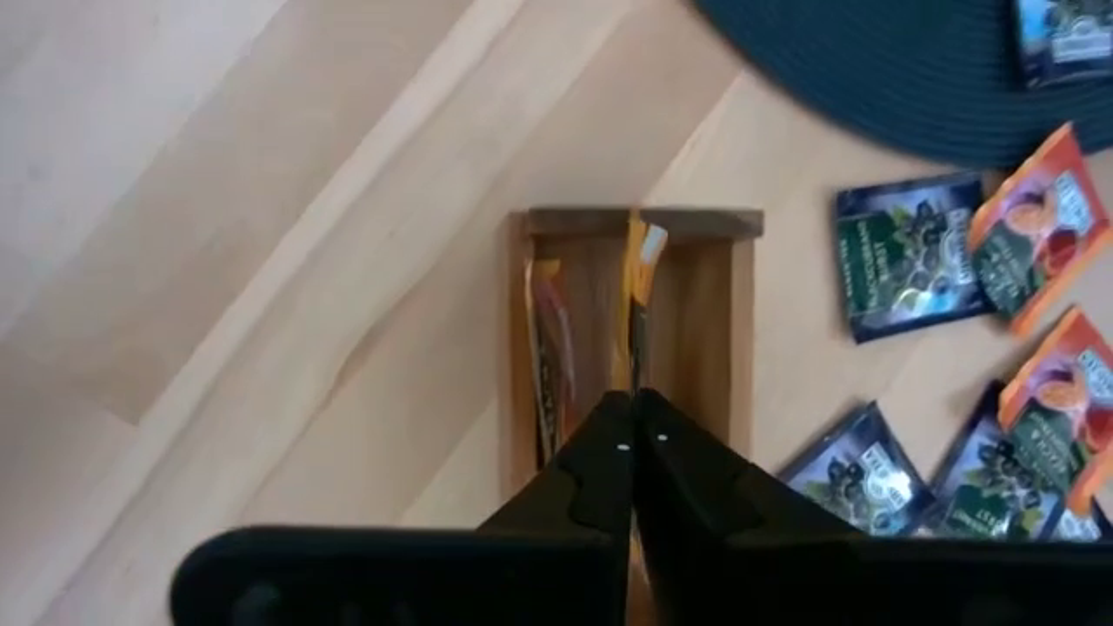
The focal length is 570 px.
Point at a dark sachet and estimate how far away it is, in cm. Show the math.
Position in the image: (901, 219)
Opposite edges: (904, 183), (924, 326)
Span in the image = √((924 - 904)² + (326 - 183)²) = 144 px
Physical span ≈ 6.3 cm
Depth = focal length × physical span / span in the image = 570 × 6.3 / 144 = 24.9 cm
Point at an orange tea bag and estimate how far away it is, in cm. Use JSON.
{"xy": [1040, 235], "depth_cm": 25.2}
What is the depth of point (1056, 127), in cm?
25.7
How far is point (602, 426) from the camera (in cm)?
8.6
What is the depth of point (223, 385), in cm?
19.2
